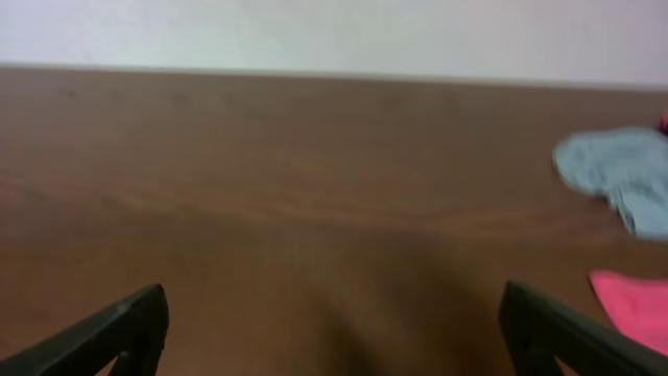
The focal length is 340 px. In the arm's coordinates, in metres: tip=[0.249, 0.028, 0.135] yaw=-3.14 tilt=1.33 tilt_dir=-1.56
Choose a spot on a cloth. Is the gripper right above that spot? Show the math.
Cloth: pixel (611, 163)
Spot straight below the gripper: below the image
Gap right in the image ≈ 0.296 m
Gap up in the image ≈ 0.250 m
Image right, in the arm's axes = (cos(yaw), sin(yaw)) = (cos(-3.14), sin(-3.14)) = (-1.000, -0.002)
Image up, in the arm's axes = (-sin(yaw), cos(yaw)) = (0.002, -1.000)
Move = gap right × image right + gap up × image up = 0.296 × (-1.000, -0.002) + 0.250 × (0.002, -1.000) = (-0.295, -0.251) m
Target = tip + move = (0.249, 0.028) + (-0.295, -0.251) = (-0.046, -0.223) m
Length of the move = √((-0.295)² + (-0.251)²) = 0.387 m
Lined up (within 0.02 m)? 0.387 ≥ 0.02, so no
